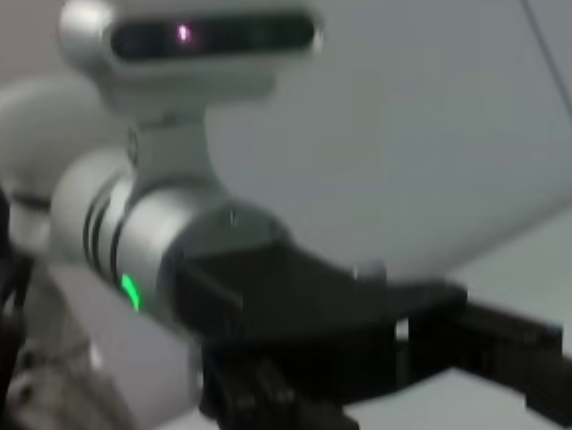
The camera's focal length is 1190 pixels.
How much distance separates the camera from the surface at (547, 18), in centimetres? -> In this image, the depth of the surface at (547, 18) is roughly 88.5cm.
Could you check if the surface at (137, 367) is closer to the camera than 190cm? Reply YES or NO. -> YES
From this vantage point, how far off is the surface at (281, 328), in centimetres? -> Looking through the camera, the surface at (281, 328) is about 40.6cm away.
